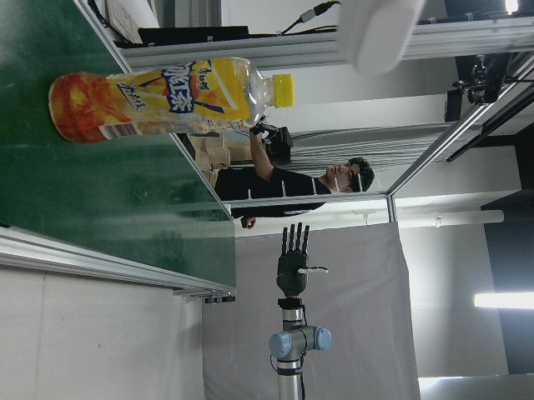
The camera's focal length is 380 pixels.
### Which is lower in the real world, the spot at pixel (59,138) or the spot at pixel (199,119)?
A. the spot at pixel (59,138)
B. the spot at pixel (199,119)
A.

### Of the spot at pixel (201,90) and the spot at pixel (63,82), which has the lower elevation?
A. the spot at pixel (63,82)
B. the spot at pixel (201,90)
A.

